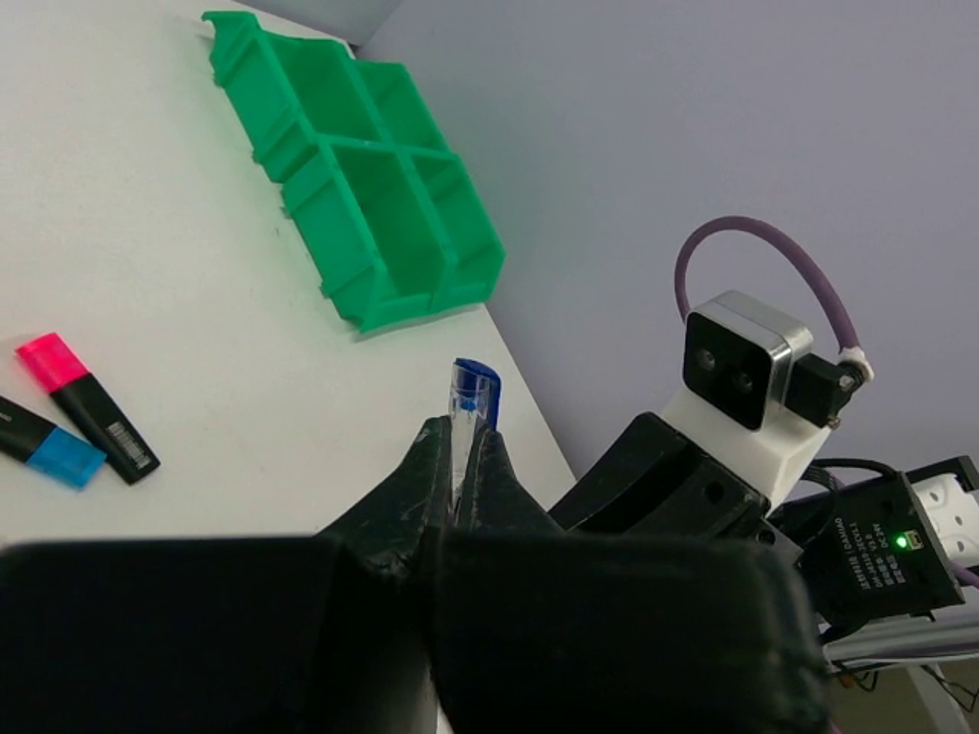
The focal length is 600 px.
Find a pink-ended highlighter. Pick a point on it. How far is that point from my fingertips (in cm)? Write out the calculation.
Where the fingertips would meet: pixel (465, 439), depth ~ 14.9 cm
Pink-ended highlighter: pixel (52, 363), depth ~ 35.8 cm
Ahead = object depth - fingertip depth = 35.8 - 14.9 = 20.9 cm
Right of the fingertips ~ -25.7 cm
Down from the fingertips ~ -2.2 cm
Total distance = sqrt(ahead**2 + right**2 + down**2) = sqrt(20.9**2 + (-25.7)**2 + (-2.2)**2) = 33.2 cm
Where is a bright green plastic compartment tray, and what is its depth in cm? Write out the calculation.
Pixel: (383, 202)
Edges: (295, 39), (436, 311)
Span in the image = sqrt((436 - 295)**2 + (311 - 39)**2) = 306 px
True span ~ 32.7 cm
Depth = focal length * true span / span in the image = 600 * 32.7 / 306 = 64.1 cm
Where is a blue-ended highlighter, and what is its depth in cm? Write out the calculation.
Pixel: (32, 439)
Edges: (32, 466), (54, 424)
Span in the image = sqrt((54 - 32)**2 + (466 - 424)**2) = 47 px
True span ~ 2.5 cm
Depth = focal length * true span / span in the image = 600 * 2.5 / 47 = 31.9 cm
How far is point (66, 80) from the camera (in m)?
0.47
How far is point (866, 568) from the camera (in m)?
0.24
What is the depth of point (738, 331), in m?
0.22
